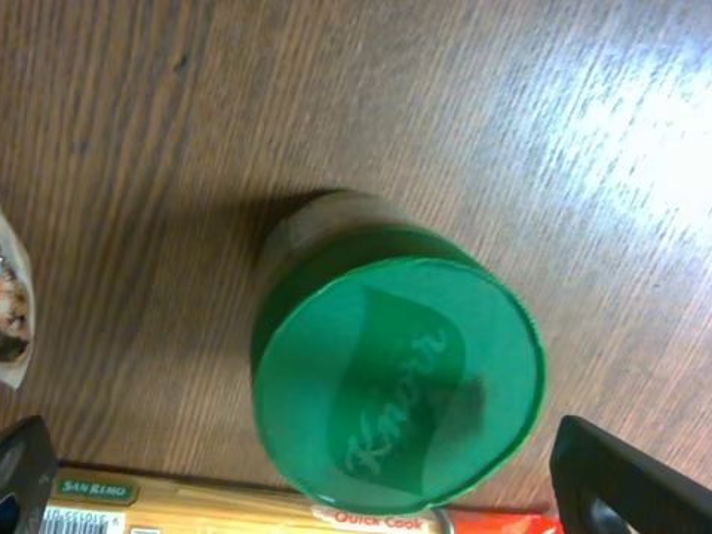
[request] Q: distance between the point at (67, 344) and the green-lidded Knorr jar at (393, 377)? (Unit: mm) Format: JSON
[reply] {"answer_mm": 137}
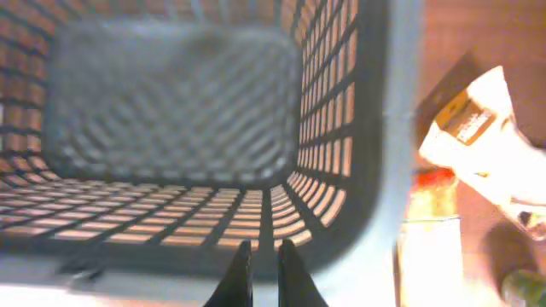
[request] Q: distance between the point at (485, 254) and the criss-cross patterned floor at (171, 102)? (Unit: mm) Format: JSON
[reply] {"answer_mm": 516}
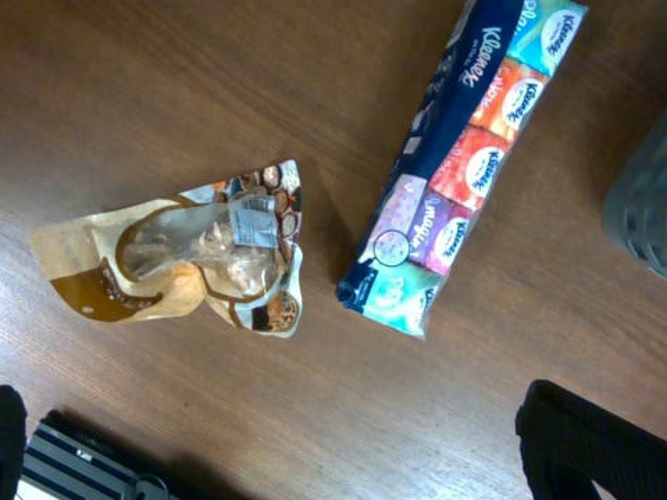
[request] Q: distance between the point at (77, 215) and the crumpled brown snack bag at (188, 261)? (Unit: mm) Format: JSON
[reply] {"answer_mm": 121}
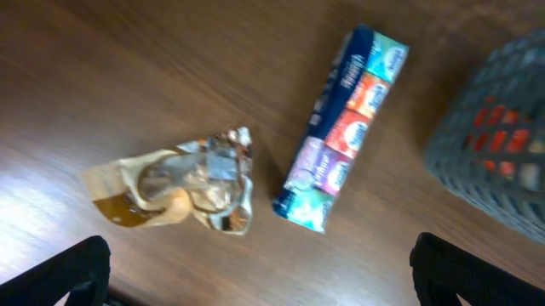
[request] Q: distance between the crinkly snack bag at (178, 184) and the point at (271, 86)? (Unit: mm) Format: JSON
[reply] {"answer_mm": 186}
